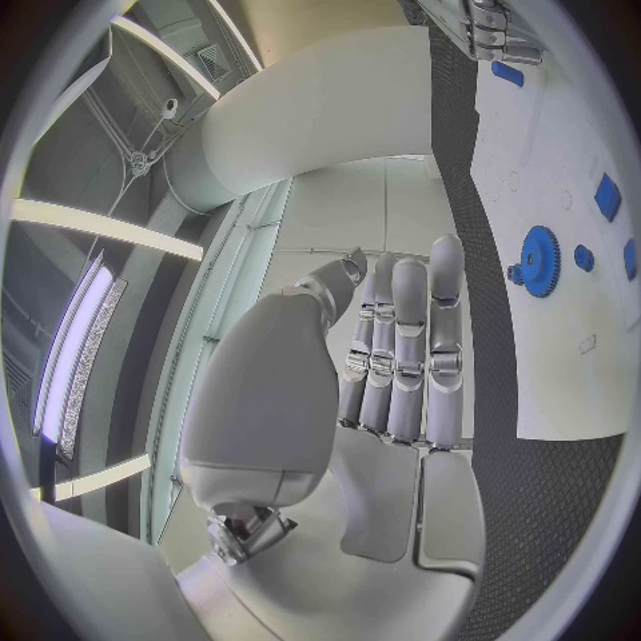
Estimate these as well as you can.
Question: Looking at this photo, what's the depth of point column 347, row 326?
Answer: around 1.03 metres

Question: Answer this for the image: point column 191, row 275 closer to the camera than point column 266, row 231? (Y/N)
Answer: Y

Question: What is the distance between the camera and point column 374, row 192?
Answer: around 1.28 metres

